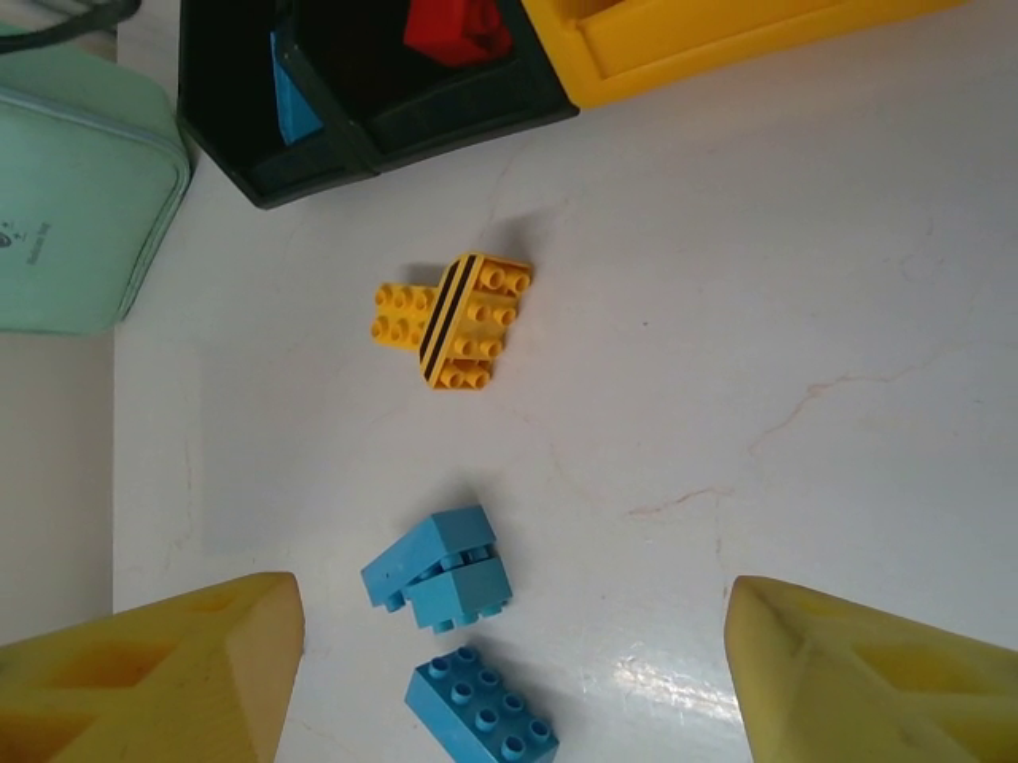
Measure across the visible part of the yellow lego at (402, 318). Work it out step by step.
Actual size ~ 3.1 cm
Edges: (400, 348), (406, 285)
Size in pixels = sqrt((406 - 400)**2 + (348 - 285)**2) = 63 px
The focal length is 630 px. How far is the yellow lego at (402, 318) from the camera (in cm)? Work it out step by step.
Depth = focal length * actual size / size in pixels = 630 * 3.1 / 63 = 31.0 cm
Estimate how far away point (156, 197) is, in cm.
52.4
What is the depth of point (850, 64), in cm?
19.2
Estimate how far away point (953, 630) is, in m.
0.17
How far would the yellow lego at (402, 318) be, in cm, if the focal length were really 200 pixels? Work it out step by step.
Depth = focal length * actual size / size in pixels = 200 * 3.1 / 63 = 9.8 cm
